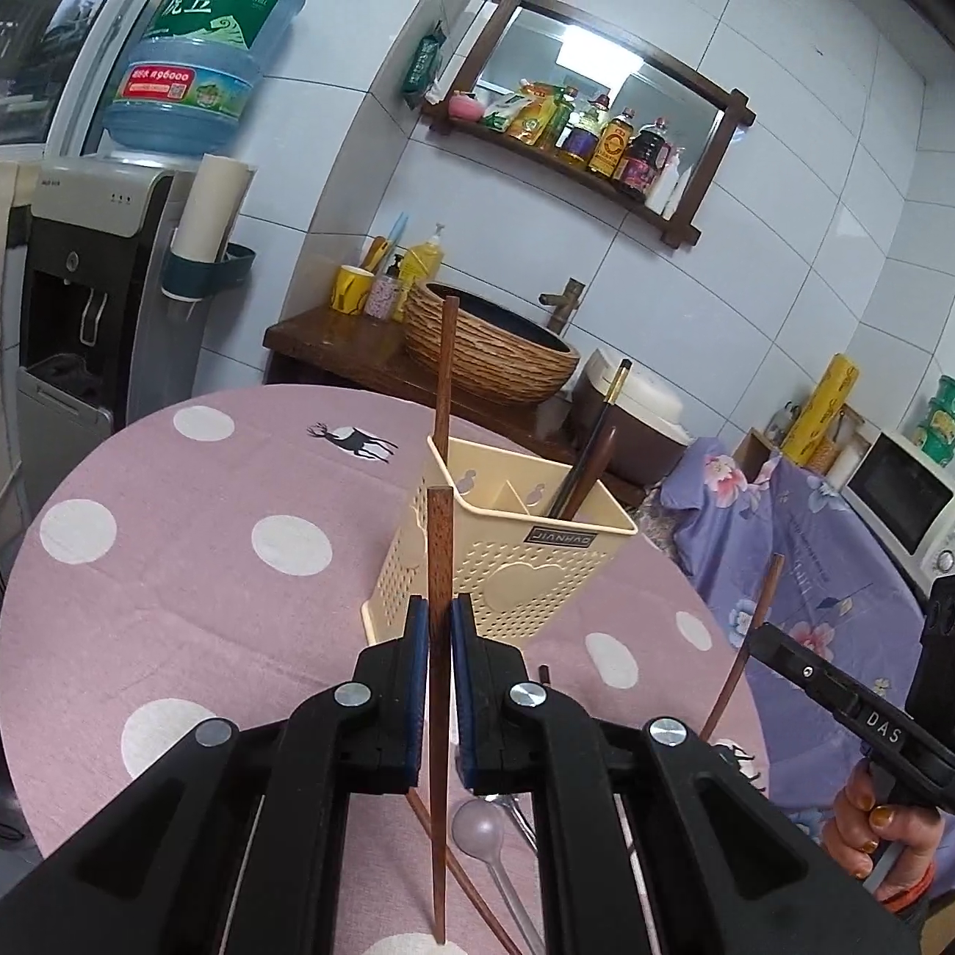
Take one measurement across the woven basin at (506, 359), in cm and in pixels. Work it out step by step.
Real size ≈ 33.7 cm
Edge pixels: (404, 310), (561, 386)
Size in the image = √((561 - 404)² + (386 - 310)²) = 174 px
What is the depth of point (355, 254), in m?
1.022
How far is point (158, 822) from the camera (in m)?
0.046
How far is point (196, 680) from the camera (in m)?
0.230
